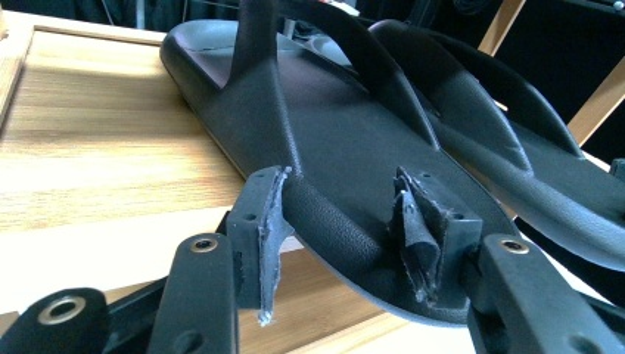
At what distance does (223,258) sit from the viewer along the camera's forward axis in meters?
0.06

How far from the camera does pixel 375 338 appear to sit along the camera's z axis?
30.4 cm

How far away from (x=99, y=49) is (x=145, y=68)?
0.04 m

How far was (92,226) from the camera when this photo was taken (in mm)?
103

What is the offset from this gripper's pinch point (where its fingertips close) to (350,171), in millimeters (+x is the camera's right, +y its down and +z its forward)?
(4, -9, 7)

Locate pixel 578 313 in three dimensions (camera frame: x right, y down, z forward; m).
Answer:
(0.043, 0.022, 0.051)

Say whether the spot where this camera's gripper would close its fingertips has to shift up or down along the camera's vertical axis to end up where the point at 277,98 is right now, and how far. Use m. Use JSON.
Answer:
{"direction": "up", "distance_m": 0.036}

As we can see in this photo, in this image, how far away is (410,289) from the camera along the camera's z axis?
0.09 metres

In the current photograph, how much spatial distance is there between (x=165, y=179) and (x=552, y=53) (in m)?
1.21

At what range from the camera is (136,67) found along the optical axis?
208 mm

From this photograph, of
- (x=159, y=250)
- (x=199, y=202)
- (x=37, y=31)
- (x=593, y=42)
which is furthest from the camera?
(x=593, y=42)

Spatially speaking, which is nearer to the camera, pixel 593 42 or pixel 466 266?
pixel 466 266

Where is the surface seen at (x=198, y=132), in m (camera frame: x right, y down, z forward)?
(-0.060, -0.024, 0.167)

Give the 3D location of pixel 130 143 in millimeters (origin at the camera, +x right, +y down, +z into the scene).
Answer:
(-83, -15, 144)

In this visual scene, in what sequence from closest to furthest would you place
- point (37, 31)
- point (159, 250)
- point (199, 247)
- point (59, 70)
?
point (199, 247) → point (159, 250) → point (59, 70) → point (37, 31)

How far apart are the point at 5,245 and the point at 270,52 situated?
0.347ft

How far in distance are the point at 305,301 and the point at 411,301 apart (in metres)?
0.25

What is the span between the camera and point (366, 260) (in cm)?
8.8

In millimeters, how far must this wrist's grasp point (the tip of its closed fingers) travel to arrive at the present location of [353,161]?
21

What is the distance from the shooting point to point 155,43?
246mm

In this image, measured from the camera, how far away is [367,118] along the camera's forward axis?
170mm

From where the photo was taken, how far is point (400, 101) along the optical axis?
0.18 metres

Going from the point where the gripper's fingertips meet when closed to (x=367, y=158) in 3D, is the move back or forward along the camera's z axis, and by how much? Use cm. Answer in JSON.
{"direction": "forward", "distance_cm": 2.0}

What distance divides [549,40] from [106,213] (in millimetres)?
1245

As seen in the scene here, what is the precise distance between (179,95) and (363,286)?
16.4cm

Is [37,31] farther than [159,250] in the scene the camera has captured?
Yes

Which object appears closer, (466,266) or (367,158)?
(466,266)
